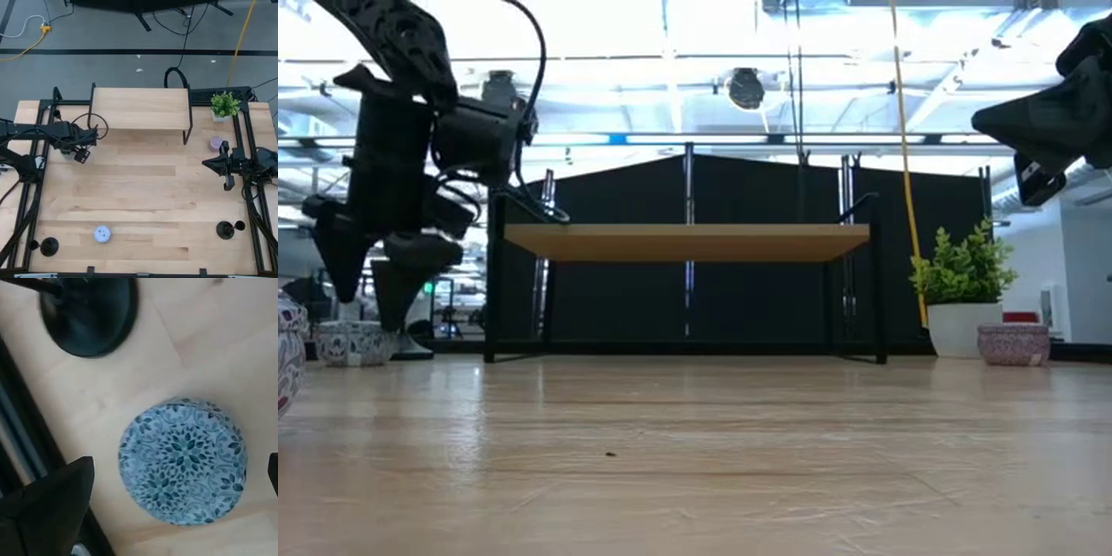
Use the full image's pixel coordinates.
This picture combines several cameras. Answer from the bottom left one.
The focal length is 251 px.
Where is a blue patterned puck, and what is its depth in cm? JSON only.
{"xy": [184, 459], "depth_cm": 12.3}
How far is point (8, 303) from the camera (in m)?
0.184
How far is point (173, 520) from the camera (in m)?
0.135
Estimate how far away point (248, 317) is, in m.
0.129
